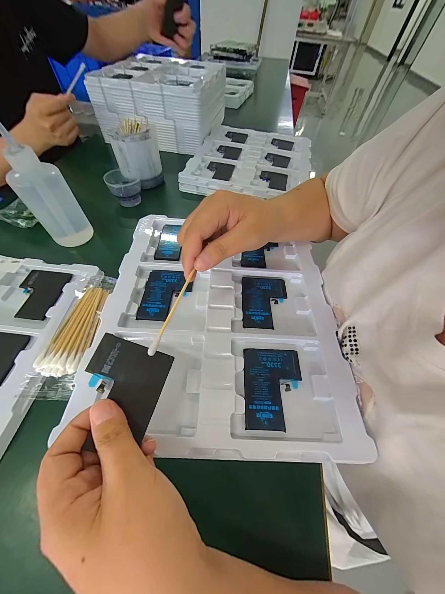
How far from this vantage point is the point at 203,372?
0.204 m

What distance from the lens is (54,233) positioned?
322 mm

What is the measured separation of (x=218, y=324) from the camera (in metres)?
0.236

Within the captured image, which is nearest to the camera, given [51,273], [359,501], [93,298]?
[359,501]

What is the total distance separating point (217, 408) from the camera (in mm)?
189

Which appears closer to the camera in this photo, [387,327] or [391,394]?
[391,394]

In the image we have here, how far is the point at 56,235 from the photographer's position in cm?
32.4

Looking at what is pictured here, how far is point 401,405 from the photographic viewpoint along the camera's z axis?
0.509 feet

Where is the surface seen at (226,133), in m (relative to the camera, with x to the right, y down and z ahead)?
(0.010, -0.471, 0.581)

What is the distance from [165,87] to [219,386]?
0.625 meters

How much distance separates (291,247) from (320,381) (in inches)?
8.00

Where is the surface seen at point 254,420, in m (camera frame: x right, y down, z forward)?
(0.030, 0.116, 0.189)

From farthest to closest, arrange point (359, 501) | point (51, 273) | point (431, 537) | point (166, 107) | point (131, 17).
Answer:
point (131, 17) → point (166, 107) → point (51, 273) → point (359, 501) → point (431, 537)

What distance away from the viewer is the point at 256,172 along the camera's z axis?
0.453 metres

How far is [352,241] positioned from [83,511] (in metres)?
0.319

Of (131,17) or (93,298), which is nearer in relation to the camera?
(93,298)

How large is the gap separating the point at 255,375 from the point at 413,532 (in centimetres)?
15.3

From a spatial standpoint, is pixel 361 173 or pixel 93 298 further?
pixel 93 298

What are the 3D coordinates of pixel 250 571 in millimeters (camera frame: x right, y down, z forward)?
(18, 176, 130)

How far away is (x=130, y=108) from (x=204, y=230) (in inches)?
21.82

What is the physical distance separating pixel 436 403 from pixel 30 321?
1.376 feet

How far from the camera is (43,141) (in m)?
0.476

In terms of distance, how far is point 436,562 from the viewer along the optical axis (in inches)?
5.11
